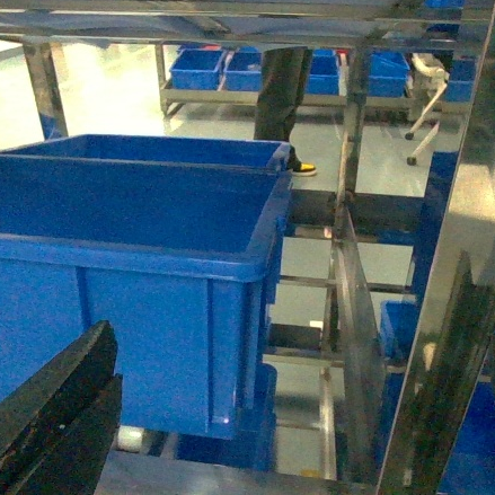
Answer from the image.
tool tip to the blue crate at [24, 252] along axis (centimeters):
20.0
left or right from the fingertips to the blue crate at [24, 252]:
left
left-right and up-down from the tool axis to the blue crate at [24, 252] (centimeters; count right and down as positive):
(-18.2, 10.5)
